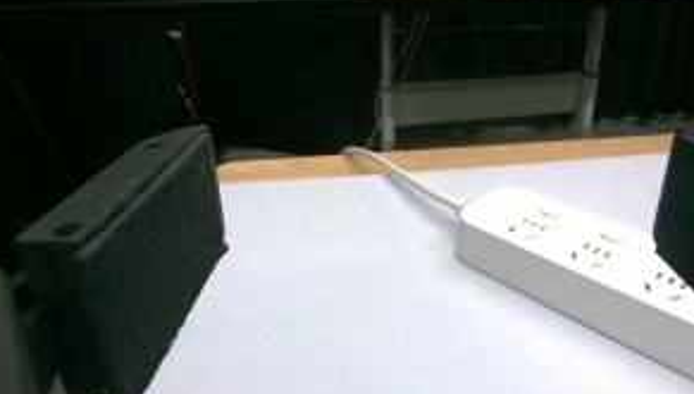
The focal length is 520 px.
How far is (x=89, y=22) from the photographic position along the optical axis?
3.470 ft

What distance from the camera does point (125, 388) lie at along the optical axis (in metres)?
0.074

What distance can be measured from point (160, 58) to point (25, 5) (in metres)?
0.405

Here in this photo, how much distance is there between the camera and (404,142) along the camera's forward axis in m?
2.205

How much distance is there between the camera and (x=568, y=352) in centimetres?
26.0

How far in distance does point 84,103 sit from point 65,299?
5.009 feet

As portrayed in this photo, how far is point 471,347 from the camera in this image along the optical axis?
0.268 metres

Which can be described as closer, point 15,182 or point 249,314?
point 249,314

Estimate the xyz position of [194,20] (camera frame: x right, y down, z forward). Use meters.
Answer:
(-0.307, -0.360, 1.067)

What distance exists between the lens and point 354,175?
19.32 inches

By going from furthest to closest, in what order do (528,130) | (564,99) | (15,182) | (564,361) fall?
(528,130) → (564,99) → (15,182) → (564,361)

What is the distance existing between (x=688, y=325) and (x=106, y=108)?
1501mm

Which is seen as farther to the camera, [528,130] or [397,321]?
[528,130]

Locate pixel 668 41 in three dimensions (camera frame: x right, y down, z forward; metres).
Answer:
(1.579, -0.760, 2.348)

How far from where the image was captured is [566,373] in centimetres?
24.7

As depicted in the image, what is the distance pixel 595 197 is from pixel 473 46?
1923mm

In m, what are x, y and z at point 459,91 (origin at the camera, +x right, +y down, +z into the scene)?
(0.426, -0.398, 1.911)

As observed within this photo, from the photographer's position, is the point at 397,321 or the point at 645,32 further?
the point at 645,32

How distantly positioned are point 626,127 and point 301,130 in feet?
5.410

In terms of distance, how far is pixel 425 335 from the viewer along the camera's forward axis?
27.9cm

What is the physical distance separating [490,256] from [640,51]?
2.564 meters

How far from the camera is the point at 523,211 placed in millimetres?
334

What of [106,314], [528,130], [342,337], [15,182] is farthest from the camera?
[528,130]
